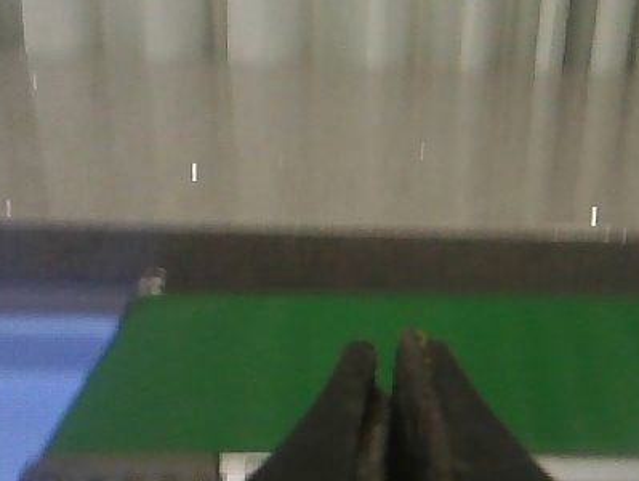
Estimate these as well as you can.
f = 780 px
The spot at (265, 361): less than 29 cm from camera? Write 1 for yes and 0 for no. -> 0
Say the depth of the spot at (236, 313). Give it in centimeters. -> 46.1 cm
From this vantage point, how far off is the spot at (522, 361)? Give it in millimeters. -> 404 mm
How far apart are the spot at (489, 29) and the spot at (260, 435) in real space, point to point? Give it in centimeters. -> 89.0 cm
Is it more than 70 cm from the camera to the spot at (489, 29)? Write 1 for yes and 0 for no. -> 1
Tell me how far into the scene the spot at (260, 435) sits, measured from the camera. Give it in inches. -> 13.8 in
